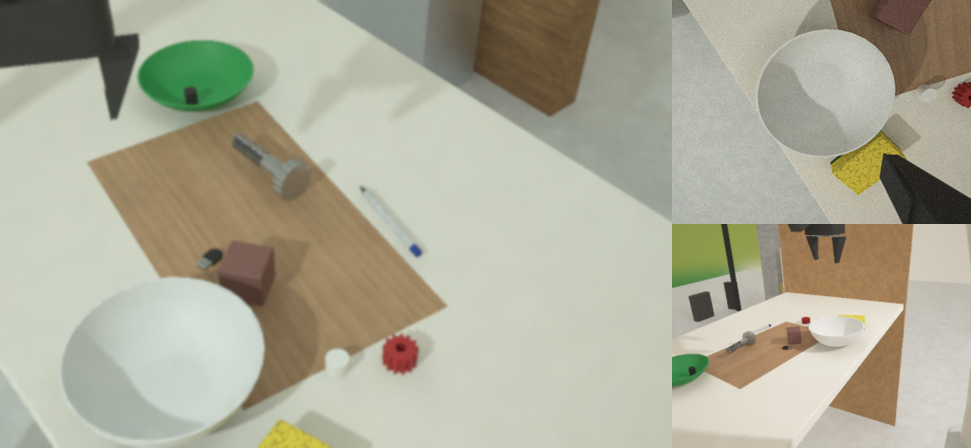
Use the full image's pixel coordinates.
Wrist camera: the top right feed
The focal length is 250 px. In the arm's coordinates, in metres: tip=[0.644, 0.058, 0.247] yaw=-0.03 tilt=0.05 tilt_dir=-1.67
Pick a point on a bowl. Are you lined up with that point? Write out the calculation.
Bowl: at (825, 93)
Where the gripper would land: (786, 47)
Gap right in the image: about 0.057 m
Gap up in the image: about -0.078 m
Image right, in the arm's axes = (cos(yaw), sin(yaw)) = (cos(-0.03), sin(-0.03)) = (1.000, -0.030)
Image up, in the arm's axes = (-sin(yaw), cos(yaw)) = (0.030, 1.000)
Move = gap right * image right + gap up * image up = 0.057 * (1.000, -0.030) + (-0.078) * (0.030, 1.000) = (0.055, -0.080) m
Target = tip + move = (0.644, 0.058) + (0.055, -0.080) = (0.699, -0.022) m
Distance to move = sqrt(0.055^2 + (-0.080)^2) = 0.097 m
Lined up (within 0.02 m)? 0.097 >= 0.02, so no
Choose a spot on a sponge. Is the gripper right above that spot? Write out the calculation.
Sponge: at (864, 163)
Where the gripper would land: (786, 47)
Gap right in the image: about 0.123 m
Gap up in the image: about -0.187 m
Image right, in the arm's axes = (cos(yaw), sin(yaw)) = (cos(-0.03), sin(-0.03)) = (1.000, -0.030)
Image up, in the arm's axes = (-sin(yaw), cos(yaw)) = (0.030, 1.000)
Move = gap right * image right + gap up * image up = 0.123 * (1.000, -0.030) + (-0.187) * (0.030, 1.000) = (0.117, -0.191) m
Target = tip + move = (0.644, 0.058) + (0.117, -0.191) = (0.761, -0.133) m
Distance to move = sqrt(0.117^2 + (-0.191)^2) = 0.224 m
Lined up (within 0.02 m)? 0.224 >= 0.02, so no
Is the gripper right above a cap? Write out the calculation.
Cap: at (926, 93)
Where the gripper would land: (786, 47)
Gap right in the image: about 0.203 m
Gap up in the image: about -0.072 m
Image right, in the arm's axes = (cos(yaw), sin(yaw)) = (cos(-0.03), sin(-0.03)) = (1.000, -0.030)
Image up, in the arm's axes = (-sin(yaw), cos(yaw)) = (0.030, 1.000)
Move = gap right * image right + gap up * image up = 0.203 * (1.000, -0.030) + (-0.072) * (0.030, 1.000) = (0.201, -0.078) m
Target = tip + move = (0.644, 0.058) + (0.201, -0.078) = (0.845, -0.020) m
Distance to move = sqrt(0.201^2 + (-0.078)^2) = 0.216 m
Lined up (within 0.02 m)? 0.216 >= 0.02, so no
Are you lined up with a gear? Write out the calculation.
Gear: at (962, 94)
Where the gripper would land: (786, 47)
Gap right in the image: about 0.254 m
Gap up in the image: about -0.072 m
Image right, in the arm's axes = (cos(yaw), sin(yaw)) = (cos(-0.03), sin(-0.03)) = (1.000, -0.030)
Image up, in the arm's axes = (-sin(yaw), cos(yaw)) = (0.030, 1.000)
Move = gap right * image right + gap up * image up = 0.254 * (1.000, -0.030) + (-0.072) * (0.030, 1.000) = (0.252, -0.080) m
Target = tip + move = (0.644, 0.058) + (0.252, -0.080) = (0.896, -0.022) m
Distance to move = sqrt(0.252^2 + (-0.080)^2) = 0.264 m
Lined up (within 0.02 m)? 0.264 >= 0.02, so no
